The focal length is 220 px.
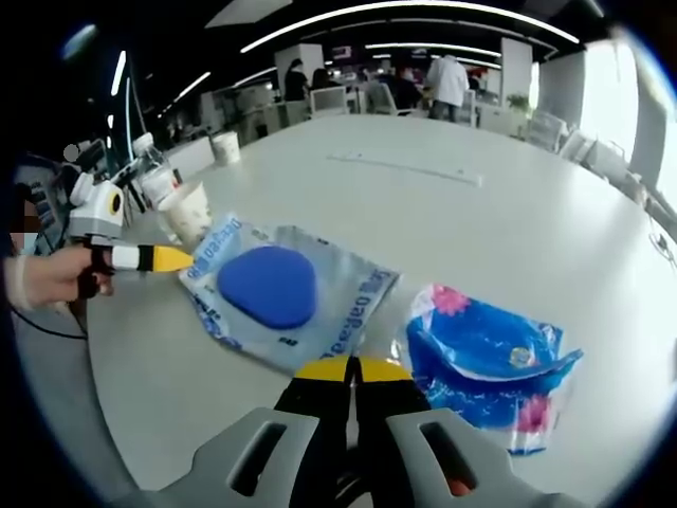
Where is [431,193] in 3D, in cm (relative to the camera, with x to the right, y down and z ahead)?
(11.7, -9.2, 29.3)

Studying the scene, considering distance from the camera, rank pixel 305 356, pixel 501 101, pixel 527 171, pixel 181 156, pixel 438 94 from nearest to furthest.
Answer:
1. pixel 305 356
2. pixel 527 171
3. pixel 181 156
4. pixel 438 94
5. pixel 501 101

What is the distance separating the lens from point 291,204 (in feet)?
0.999

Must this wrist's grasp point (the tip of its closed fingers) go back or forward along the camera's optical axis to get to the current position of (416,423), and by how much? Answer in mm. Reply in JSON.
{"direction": "back", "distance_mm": 77}

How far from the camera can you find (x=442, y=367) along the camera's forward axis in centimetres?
11.0

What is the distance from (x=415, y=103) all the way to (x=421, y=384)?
9.164ft

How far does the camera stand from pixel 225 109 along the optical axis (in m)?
3.428

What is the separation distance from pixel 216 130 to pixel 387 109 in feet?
11.914

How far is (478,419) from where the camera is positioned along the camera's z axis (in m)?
0.094

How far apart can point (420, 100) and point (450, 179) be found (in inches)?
99.32

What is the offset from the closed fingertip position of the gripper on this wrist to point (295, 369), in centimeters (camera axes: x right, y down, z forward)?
(-4.7, 2.1, 0.9)

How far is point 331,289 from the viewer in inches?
7.00

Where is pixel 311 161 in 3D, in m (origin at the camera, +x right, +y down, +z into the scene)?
(-0.076, -0.201, 0.432)

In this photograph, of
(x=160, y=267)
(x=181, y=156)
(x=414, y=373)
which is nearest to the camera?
(x=414, y=373)

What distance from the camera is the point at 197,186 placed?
0.745ft

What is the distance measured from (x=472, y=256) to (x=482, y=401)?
0.141 metres

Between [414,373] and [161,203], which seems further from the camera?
[161,203]

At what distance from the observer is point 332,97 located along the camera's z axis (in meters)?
2.194

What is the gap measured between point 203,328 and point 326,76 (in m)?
3.054

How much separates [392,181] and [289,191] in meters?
0.163

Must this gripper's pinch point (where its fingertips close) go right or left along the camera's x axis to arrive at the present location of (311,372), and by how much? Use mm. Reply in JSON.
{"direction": "left", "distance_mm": 27}

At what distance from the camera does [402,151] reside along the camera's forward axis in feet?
1.412

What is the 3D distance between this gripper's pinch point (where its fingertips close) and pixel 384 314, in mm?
27

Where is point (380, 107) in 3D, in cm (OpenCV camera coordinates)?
(39.1, -184.2, 227.7)

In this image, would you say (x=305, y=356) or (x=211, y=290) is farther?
(x=211, y=290)

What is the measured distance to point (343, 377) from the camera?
0.084 meters

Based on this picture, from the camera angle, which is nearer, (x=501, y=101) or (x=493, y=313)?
(x=493, y=313)
